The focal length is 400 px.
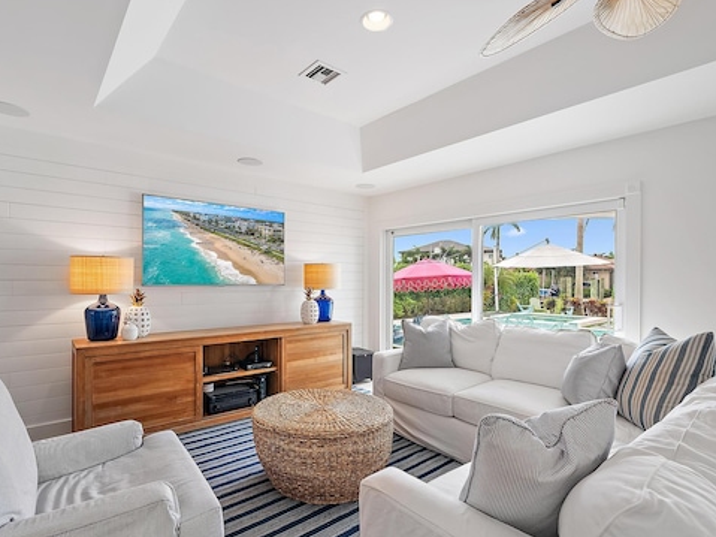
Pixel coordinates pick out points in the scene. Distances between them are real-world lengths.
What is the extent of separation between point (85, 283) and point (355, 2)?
2.55 metres

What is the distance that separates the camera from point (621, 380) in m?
2.22

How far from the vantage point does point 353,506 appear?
2.10 meters

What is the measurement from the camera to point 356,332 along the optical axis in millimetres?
4978

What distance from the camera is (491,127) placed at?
112 inches

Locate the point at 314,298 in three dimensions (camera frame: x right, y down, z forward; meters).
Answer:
(-0.47, 0.33, 4.26)

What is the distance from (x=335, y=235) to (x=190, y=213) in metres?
1.70

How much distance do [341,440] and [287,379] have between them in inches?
70.6

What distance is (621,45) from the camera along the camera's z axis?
2.26m

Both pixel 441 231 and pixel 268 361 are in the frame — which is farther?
pixel 441 231

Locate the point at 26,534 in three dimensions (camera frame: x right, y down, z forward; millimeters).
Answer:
(-896, 718, 1022)

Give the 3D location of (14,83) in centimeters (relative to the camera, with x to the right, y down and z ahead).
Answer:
(-193, -103, 221)

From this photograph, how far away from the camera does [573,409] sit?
108cm

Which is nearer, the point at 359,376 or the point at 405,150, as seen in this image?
the point at 405,150

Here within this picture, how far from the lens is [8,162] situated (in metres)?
2.88

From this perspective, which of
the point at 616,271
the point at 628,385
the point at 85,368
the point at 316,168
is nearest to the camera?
the point at 628,385

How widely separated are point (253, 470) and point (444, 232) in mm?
3048

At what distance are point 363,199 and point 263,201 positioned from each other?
4.58 ft

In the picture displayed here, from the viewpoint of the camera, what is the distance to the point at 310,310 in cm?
405

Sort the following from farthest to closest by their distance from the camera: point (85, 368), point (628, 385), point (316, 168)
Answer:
point (316, 168) > point (85, 368) > point (628, 385)

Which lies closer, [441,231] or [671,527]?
[671,527]

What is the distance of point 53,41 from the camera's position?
1.84 m

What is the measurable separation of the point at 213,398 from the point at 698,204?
3834mm
